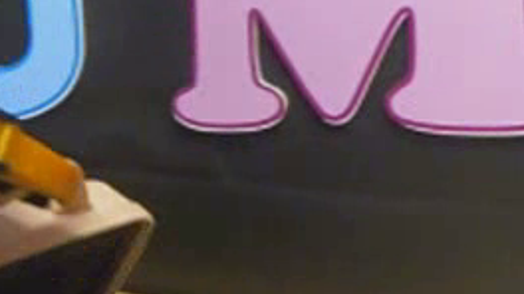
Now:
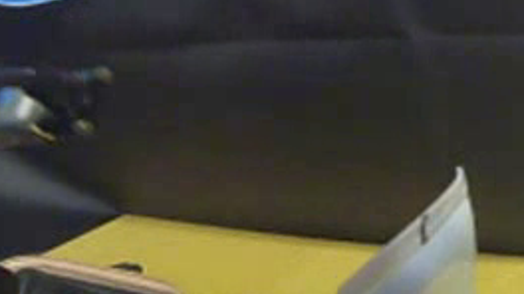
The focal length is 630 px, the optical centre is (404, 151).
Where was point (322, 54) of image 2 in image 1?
[170, 185]
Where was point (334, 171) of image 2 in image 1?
[175, 260]
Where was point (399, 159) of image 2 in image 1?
[218, 254]
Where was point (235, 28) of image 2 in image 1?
[116, 161]
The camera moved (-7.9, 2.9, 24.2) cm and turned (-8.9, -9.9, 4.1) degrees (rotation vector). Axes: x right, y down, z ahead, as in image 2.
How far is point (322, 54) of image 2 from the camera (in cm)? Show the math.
Same point in image 1: (170, 185)
Lens distortion: too large to triangulate
Depth by eye ≈ 43.1 cm
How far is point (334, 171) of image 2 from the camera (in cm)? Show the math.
Same point in image 1: (175, 260)
Lens distortion: too large to triangulate
Depth by eye ≈ 49.6 cm
